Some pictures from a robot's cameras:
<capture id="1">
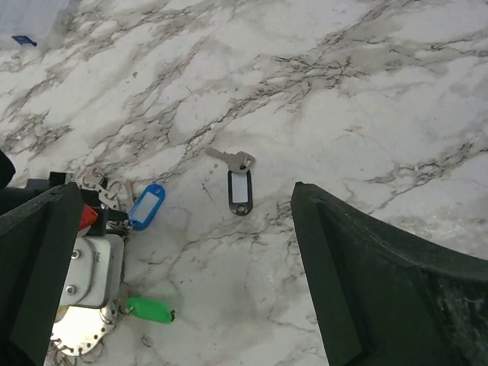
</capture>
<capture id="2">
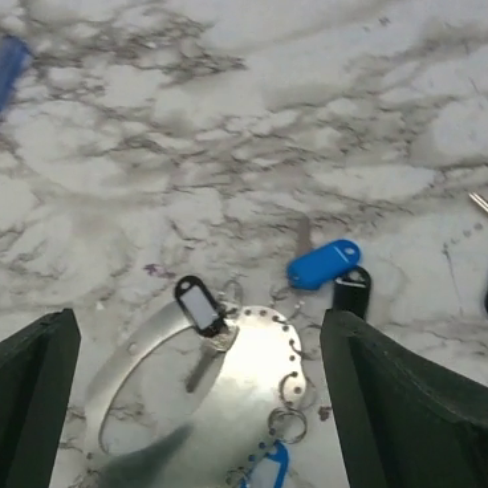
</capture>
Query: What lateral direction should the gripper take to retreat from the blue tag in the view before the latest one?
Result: right
